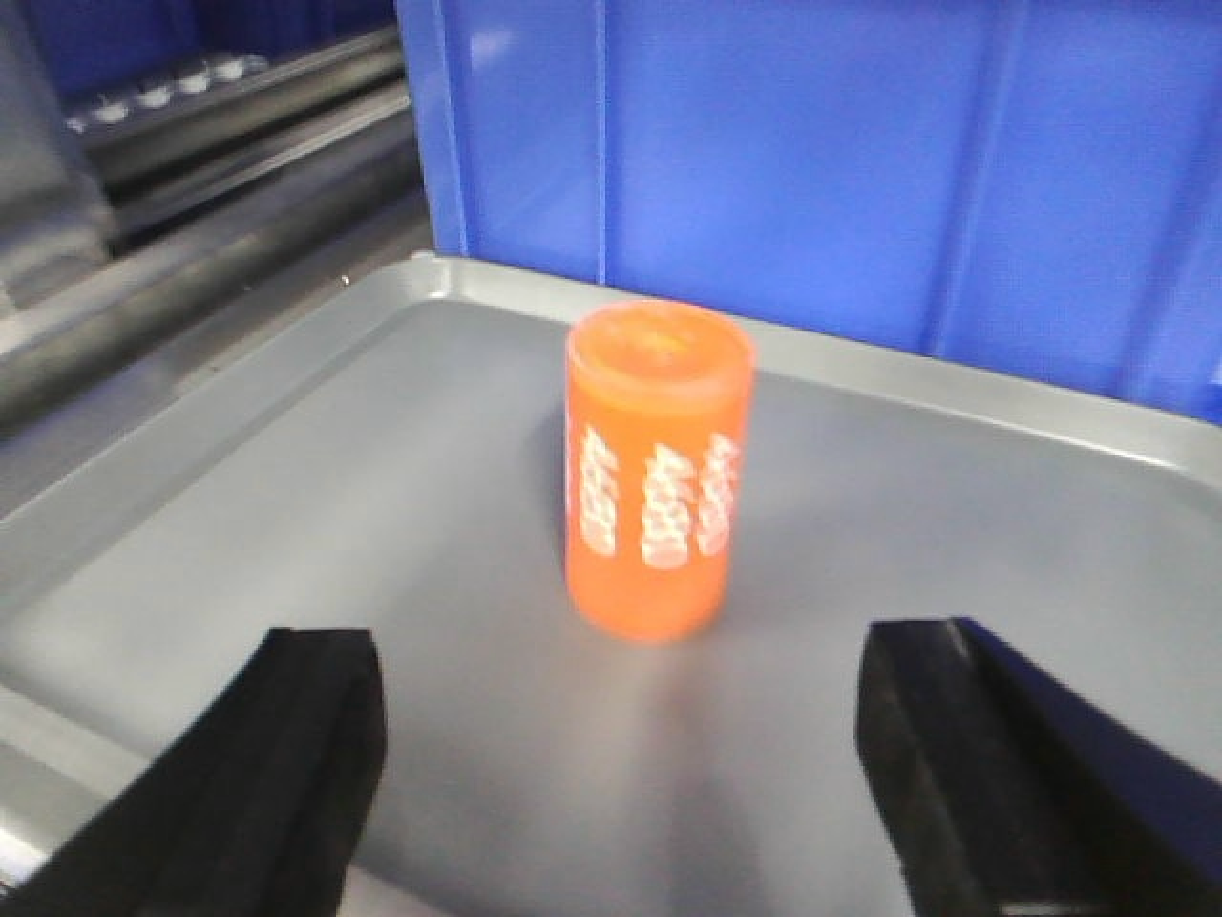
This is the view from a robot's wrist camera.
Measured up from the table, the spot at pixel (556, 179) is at fifty-five millimetres.
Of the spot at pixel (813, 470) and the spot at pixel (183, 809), the spot at pixel (813, 470) is lower.
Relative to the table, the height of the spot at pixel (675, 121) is eighty-four millimetres.
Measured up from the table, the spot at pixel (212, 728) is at one hundred twenty-seven millimetres.
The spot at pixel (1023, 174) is eighty-four millimetres above the table.
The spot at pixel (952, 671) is one hundred twenty-six millimetres above the table.
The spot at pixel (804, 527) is zero millimetres above the table.
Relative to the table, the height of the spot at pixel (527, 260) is seventeen millimetres.
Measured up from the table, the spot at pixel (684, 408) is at seventy-seven millimetres.
